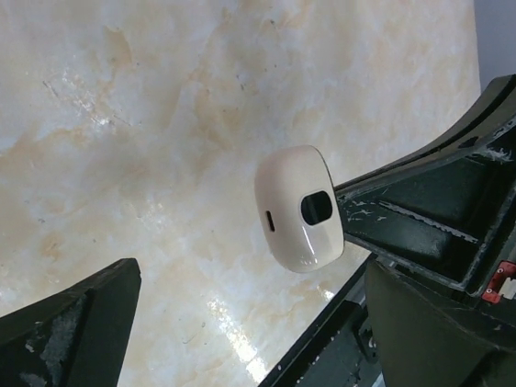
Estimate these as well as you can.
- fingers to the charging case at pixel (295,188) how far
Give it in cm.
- 4.1 cm
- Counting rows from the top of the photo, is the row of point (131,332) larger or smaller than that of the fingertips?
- larger
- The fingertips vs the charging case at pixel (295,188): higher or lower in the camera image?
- lower
